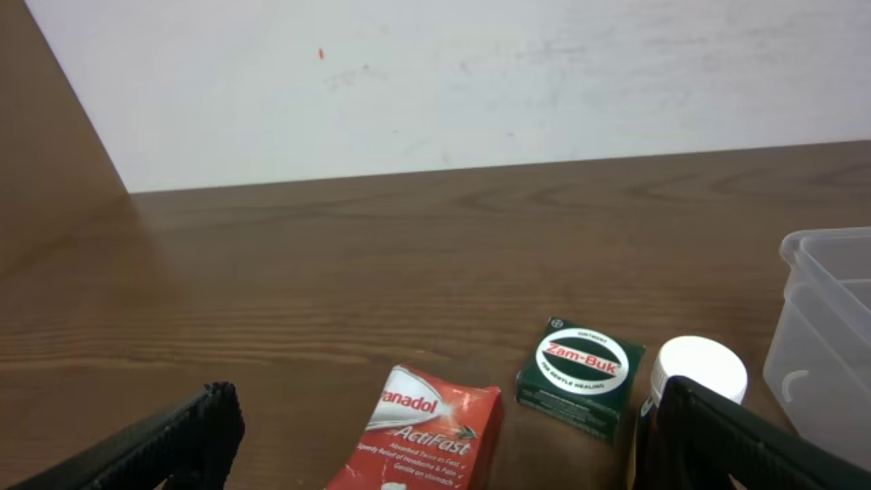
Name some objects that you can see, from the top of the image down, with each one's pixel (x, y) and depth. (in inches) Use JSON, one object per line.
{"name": "bottle with white cap", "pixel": [708, 362], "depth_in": 6.3}
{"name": "clear plastic container", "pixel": [818, 364], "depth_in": 8.7}
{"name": "small green box", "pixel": [580, 376], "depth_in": 10.5}

